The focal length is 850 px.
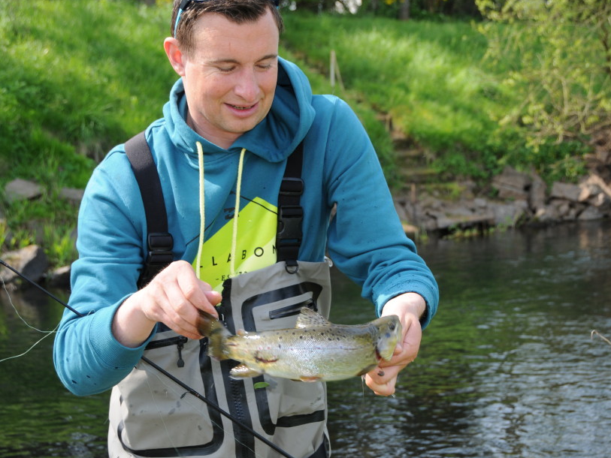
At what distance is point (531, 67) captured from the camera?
1921 cm

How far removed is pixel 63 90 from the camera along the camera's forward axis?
51.8 ft

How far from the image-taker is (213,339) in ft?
6.55

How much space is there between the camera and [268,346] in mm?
1992

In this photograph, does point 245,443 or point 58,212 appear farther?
point 58,212

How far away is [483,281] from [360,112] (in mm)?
8665

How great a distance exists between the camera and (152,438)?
231 cm

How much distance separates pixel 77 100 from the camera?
15550 millimetres

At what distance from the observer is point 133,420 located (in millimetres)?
2315

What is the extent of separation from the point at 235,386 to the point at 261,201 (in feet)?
1.69

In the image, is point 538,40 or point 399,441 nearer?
point 399,441

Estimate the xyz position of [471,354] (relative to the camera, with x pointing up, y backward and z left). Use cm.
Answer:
(-122, -819, -161)

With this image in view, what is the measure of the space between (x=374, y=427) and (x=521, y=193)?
41.8 feet

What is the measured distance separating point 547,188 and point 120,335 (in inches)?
700

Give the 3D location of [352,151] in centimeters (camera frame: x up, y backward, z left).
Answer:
(22, -238, -13)

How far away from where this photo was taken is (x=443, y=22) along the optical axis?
102 feet

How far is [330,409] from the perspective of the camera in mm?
7027

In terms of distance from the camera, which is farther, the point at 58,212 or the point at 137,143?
the point at 58,212

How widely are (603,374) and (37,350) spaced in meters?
5.48

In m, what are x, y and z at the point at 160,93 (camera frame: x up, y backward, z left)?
(2.75, -17.35, 2.94)

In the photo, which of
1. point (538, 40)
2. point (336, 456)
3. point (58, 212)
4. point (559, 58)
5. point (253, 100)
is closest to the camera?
point (253, 100)

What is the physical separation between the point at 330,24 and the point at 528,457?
2130 centimetres

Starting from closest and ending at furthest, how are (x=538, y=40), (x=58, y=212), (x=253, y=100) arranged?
(x=253, y=100) → (x=58, y=212) → (x=538, y=40)
